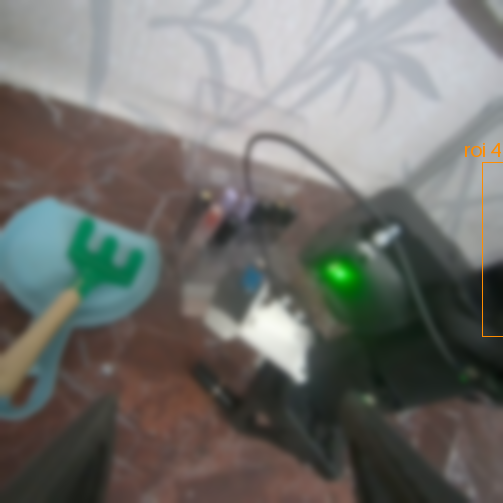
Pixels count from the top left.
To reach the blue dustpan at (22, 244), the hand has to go left.
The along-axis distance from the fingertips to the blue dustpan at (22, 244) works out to 19 cm.
